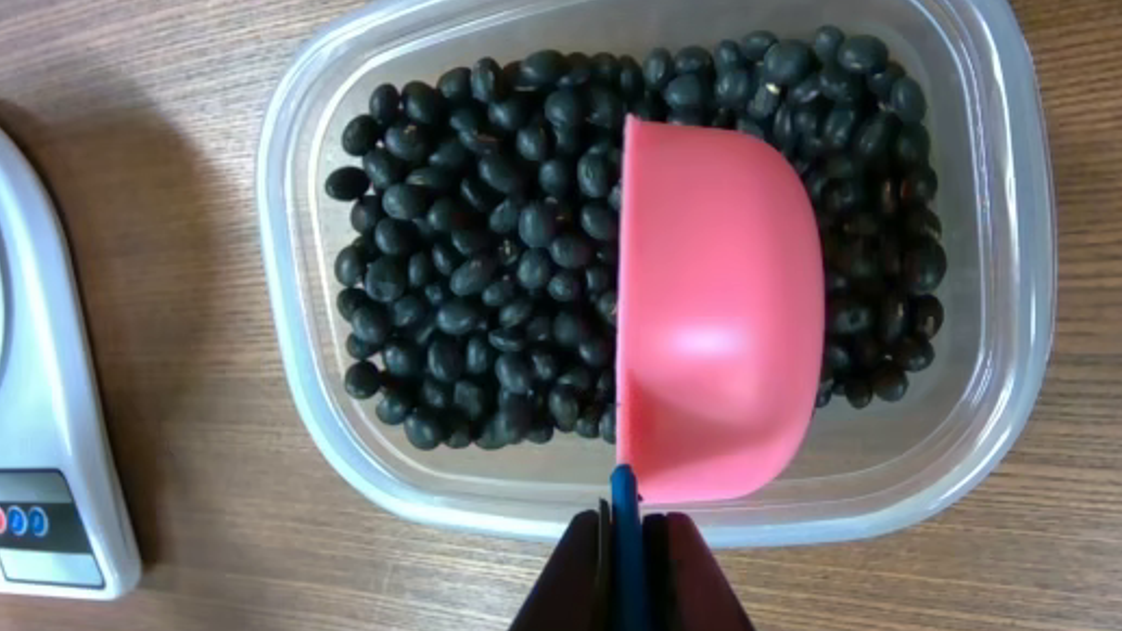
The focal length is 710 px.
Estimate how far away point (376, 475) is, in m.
0.163
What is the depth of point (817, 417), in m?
0.200
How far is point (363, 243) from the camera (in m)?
0.170
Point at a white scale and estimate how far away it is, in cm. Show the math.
Position in the image: (42, 541)
Endpoints: (44, 189), (44, 595)
Apparent size = 595 - 189 = 406 px
True size ≈ 17.6 cm
Distance = focal length × true size / apparent size = 710 × 17.6 / 406 = 30.8 cm
